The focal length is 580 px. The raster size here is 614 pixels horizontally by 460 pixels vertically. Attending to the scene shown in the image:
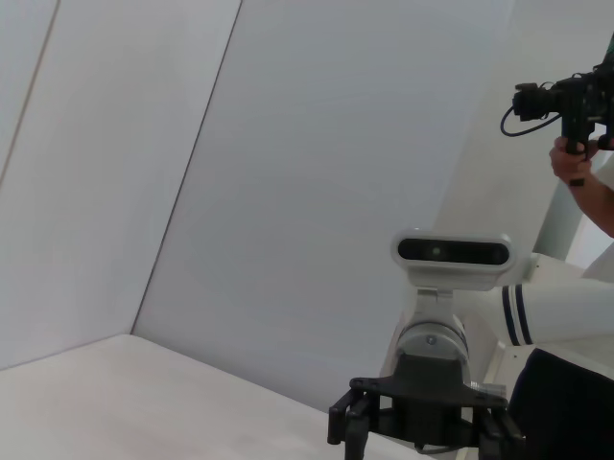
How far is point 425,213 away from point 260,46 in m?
0.349

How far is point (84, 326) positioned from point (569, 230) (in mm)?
1558

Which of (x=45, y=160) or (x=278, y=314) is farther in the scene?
(x=278, y=314)

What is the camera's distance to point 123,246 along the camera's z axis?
0.793m

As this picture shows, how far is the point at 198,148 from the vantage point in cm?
88.9

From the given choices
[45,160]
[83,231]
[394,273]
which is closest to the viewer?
[45,160]

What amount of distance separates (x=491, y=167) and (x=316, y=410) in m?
1.108

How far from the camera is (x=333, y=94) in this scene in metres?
0.862

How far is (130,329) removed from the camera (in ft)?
2.967

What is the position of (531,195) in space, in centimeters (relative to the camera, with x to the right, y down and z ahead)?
(66.1, -10.5, 168.9)

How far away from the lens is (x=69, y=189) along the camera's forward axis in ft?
2.085

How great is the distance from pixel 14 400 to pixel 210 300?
33.6 centimetres

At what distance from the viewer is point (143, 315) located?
2.963ft

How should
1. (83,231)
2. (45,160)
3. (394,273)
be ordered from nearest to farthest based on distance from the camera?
(45,160) < (83,231) < (394,273)

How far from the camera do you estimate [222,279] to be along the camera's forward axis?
0.881 metres

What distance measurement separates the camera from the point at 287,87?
2.858 ft

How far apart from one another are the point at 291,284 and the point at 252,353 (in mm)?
118

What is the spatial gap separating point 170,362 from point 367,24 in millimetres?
567

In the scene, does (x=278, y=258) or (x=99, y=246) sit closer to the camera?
(x=99, y=246)

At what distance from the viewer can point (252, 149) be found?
877mm

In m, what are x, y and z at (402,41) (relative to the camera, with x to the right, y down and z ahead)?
(0.147, -0.276, 0.849)

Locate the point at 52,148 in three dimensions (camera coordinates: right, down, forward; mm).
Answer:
(-247, -84, 586)
